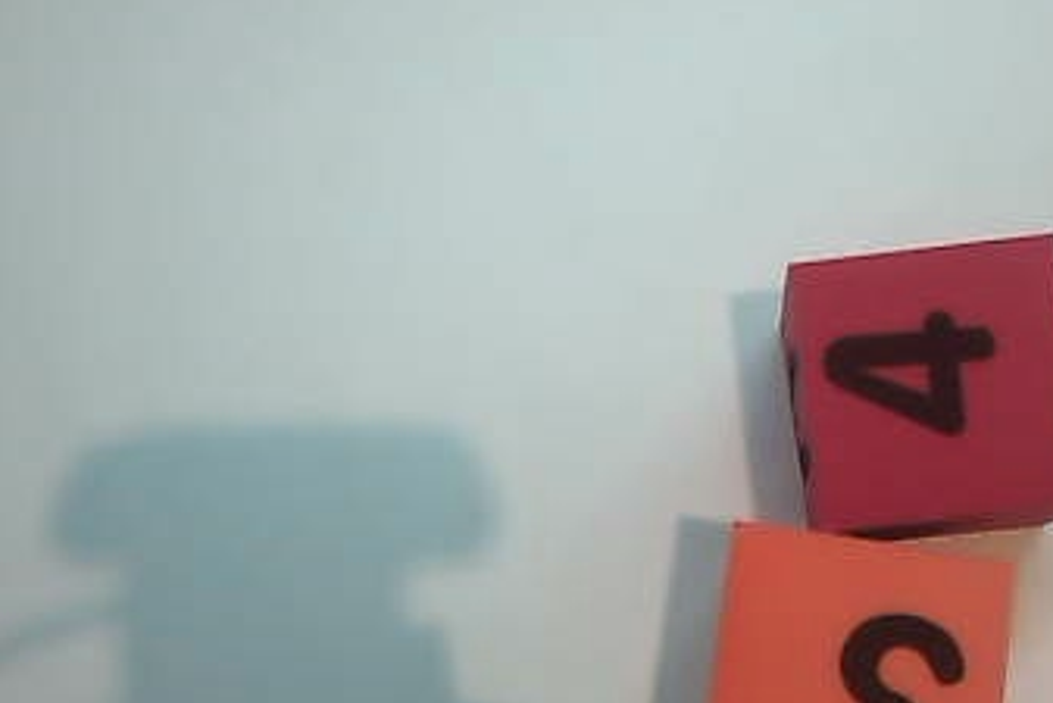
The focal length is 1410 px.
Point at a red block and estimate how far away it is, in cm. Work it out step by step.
Pixel: (938, 404)
Edge pixels: (921, 251), (956, 530)
Span in pixels = sqrt((956 - 921)**2 + (530 - 251)**2) = 281 px
Actual span ~ 5.1 cm
Depth = focal length * actual span / span in pixels = 1410 * 5.1 / 281 = 25.6 cm
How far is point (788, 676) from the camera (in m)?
0.25
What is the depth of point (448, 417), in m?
0.31
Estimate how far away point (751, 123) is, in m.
0.32
